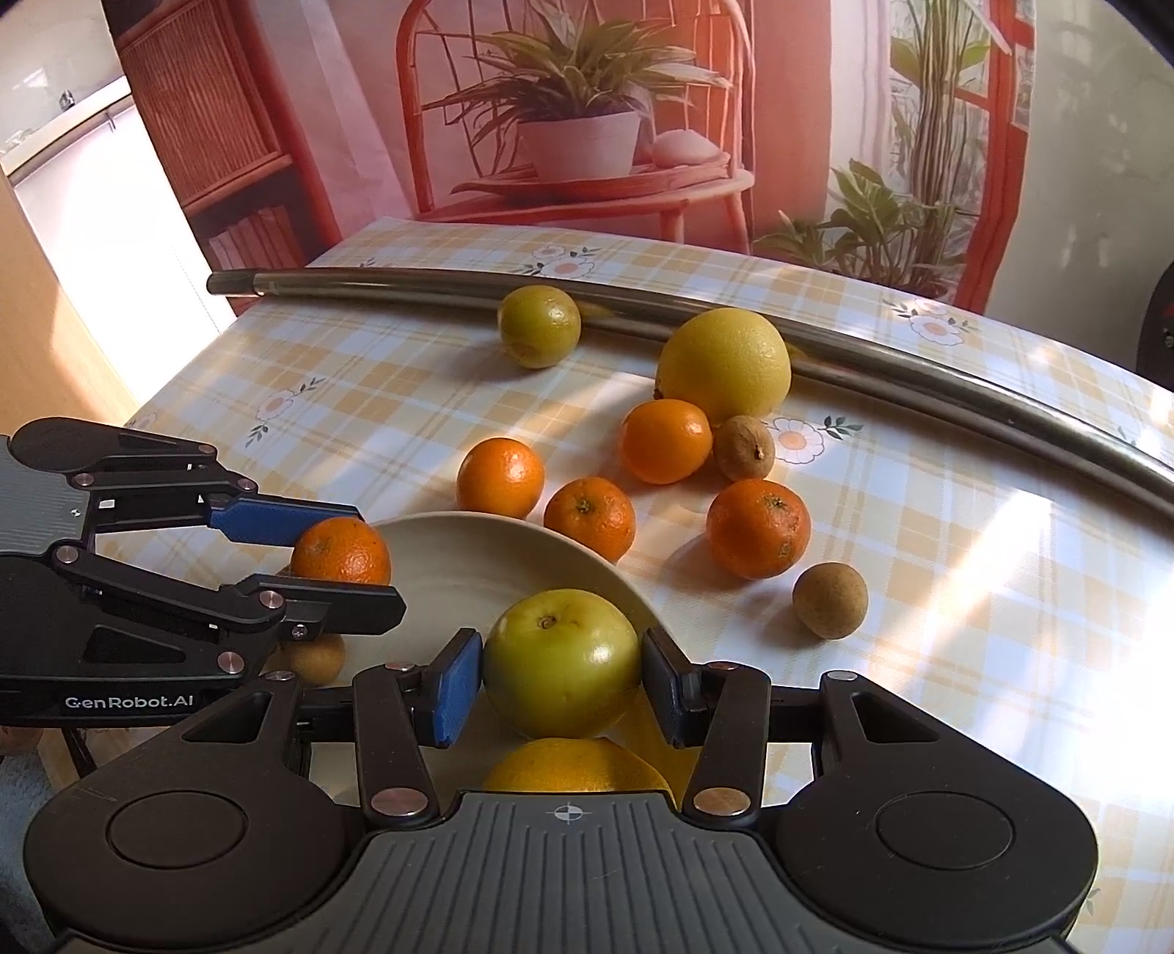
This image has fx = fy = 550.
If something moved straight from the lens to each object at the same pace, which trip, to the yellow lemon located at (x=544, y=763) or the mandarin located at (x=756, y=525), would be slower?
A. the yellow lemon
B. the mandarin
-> B.
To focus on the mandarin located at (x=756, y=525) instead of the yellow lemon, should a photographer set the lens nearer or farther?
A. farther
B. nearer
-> A.
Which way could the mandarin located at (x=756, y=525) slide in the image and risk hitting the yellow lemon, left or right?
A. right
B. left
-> B.
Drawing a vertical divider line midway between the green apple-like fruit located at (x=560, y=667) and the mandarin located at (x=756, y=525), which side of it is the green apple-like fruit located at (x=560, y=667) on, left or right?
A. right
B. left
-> B.
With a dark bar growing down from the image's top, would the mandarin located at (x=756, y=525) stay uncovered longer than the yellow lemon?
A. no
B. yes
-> A.
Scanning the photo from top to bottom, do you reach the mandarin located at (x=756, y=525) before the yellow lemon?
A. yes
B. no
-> A.
